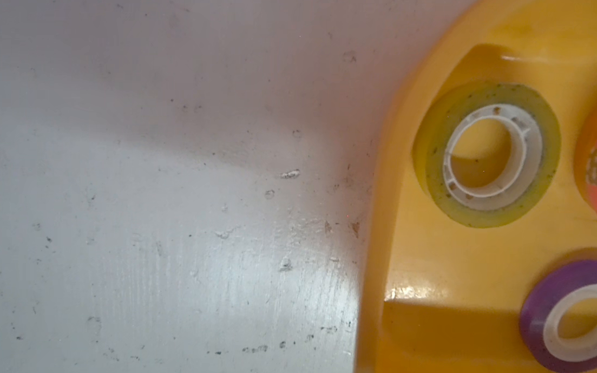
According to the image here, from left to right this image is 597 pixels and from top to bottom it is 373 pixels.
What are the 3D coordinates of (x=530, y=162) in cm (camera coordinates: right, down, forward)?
(8.6, -0.8, 12.8)

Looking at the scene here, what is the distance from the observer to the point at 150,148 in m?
0.147

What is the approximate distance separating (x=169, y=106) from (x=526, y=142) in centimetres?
13.4

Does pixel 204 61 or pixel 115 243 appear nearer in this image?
pixel 204 61

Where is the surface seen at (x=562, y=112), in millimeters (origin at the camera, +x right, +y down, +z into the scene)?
(103, -27, 134)

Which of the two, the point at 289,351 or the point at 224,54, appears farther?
the point at 289,351

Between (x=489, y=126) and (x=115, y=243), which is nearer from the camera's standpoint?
(x=489, y=126)

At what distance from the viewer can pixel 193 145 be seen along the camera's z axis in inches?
5.76

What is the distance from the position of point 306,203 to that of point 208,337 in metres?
0.077

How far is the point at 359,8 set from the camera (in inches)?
5.12

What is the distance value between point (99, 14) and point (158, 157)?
1.93 inches

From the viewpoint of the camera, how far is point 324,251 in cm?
15.6

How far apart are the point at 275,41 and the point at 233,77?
2.0 cm

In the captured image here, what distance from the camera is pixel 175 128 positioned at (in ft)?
0.475

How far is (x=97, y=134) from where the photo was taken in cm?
14.7

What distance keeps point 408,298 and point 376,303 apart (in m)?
0.079

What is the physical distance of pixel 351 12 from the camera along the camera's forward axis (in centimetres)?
13.1

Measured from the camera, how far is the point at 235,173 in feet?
0.487

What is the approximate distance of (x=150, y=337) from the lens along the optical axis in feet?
0.562

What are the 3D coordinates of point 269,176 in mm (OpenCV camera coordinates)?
(-11, -4, 148)

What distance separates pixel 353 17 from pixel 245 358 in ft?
0.480
